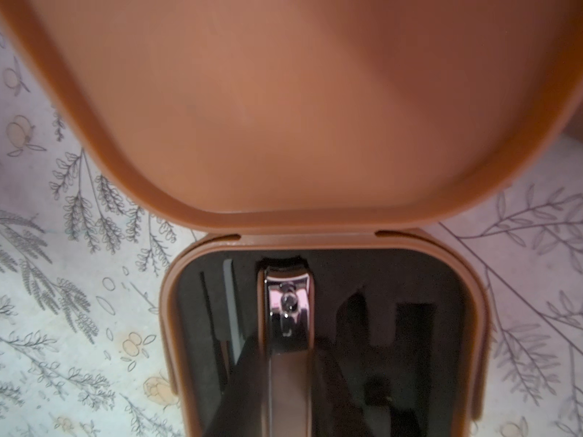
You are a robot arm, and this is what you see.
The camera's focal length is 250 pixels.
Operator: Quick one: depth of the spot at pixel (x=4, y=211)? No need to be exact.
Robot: 0.11 m
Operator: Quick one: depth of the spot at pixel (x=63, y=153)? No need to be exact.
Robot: 0.10 m
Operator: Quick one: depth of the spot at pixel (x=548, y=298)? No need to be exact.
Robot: 0.09 m
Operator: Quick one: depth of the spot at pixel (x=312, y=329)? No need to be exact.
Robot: 0.09 m
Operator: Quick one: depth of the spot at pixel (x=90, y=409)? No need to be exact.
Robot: 0.13 m
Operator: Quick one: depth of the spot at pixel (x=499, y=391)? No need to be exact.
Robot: 0.10 m
